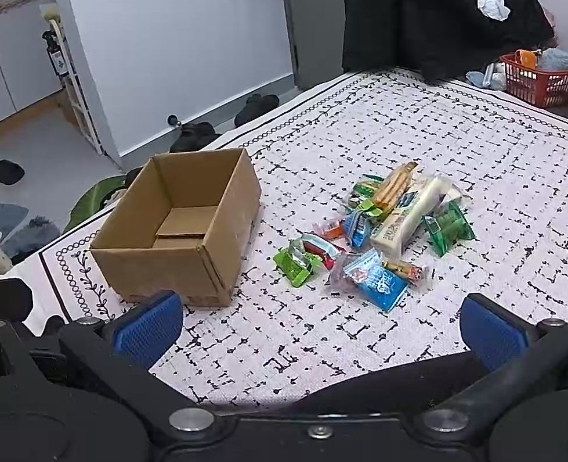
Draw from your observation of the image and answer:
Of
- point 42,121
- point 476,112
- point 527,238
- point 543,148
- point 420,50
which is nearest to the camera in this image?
point 527,238

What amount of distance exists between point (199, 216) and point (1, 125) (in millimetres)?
2330

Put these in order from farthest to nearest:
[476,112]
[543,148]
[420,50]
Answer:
[420,50], [476,112], [543,148]

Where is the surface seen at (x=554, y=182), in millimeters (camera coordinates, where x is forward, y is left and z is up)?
(530, -386, 63)

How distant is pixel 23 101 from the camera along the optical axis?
223.5 cm

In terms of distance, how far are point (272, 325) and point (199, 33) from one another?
145.0 centimetres

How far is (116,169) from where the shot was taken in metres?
1.66

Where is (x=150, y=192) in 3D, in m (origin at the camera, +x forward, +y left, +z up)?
(0.601, 0.192, 0.052)

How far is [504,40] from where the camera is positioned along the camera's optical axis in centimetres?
80.4

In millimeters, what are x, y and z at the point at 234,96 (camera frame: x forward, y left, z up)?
(1816, 223, 578)

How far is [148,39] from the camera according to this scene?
1450 mm

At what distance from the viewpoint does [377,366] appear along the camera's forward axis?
0.39 meters

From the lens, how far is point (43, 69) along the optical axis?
2230 mm

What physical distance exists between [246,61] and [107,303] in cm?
148.4

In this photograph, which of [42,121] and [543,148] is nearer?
[543,148]

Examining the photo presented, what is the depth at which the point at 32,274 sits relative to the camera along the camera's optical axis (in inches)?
22.89

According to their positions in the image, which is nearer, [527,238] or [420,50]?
[527,238]

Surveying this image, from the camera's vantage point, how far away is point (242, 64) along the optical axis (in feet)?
5.79

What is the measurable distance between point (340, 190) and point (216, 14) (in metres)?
1.29

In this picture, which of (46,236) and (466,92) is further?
(46,236)

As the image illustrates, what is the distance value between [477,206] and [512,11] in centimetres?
56.7

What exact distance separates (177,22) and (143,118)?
397 millimetres

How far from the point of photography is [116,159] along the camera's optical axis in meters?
1.65
